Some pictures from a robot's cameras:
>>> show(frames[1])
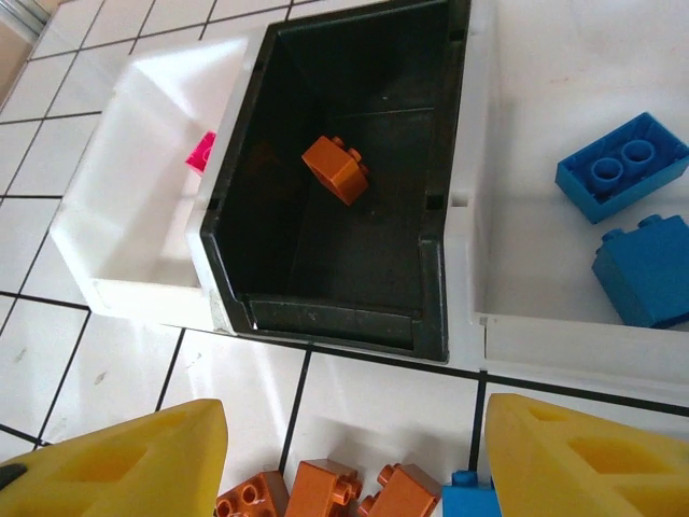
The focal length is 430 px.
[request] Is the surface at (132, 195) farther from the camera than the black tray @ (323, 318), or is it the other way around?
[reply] the surface at (132, 195)
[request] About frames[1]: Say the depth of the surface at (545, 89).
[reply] ~0.245 m
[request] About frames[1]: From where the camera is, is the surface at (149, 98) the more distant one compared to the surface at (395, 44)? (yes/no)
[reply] yes
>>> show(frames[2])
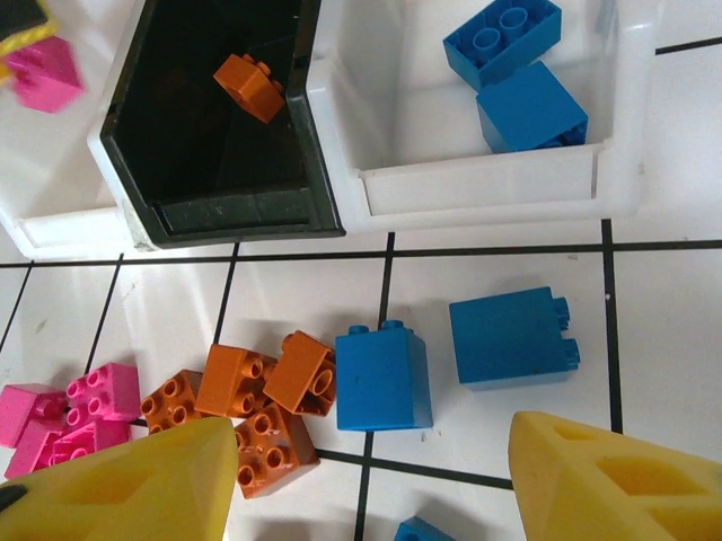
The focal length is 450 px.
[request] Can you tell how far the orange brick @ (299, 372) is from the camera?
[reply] ~0.192 m
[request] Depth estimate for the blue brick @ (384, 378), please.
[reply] ~0.176 m
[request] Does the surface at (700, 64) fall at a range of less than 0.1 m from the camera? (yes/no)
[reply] no
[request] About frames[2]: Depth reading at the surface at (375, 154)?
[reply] ~0.218 m
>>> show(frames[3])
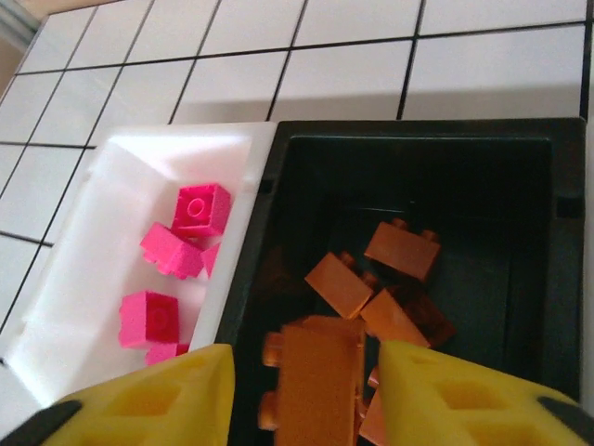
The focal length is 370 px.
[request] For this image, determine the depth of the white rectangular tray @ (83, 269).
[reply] ~0.212 m
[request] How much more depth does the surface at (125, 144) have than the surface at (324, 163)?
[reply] ~0.042 m
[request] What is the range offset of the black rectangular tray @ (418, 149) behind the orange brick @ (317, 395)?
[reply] ~0.051 m
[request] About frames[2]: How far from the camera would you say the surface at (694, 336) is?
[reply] ~0.168 m
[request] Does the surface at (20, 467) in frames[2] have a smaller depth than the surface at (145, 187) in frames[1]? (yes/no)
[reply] yes
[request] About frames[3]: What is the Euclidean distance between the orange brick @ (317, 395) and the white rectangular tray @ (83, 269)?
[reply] ~0.173 m
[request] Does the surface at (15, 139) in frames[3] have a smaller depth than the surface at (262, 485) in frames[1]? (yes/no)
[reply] no
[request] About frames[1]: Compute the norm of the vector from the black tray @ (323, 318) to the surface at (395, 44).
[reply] ~0.157 m
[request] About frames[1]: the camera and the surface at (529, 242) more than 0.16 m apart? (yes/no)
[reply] yes
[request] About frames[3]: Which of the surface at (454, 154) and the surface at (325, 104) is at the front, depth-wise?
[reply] the surface at (454, 154)
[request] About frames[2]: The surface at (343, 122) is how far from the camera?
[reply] ~0.185 m
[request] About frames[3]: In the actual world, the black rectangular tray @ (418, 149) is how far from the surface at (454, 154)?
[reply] ~0.014 m
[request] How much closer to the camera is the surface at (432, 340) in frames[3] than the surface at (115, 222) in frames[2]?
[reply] 0.090 m
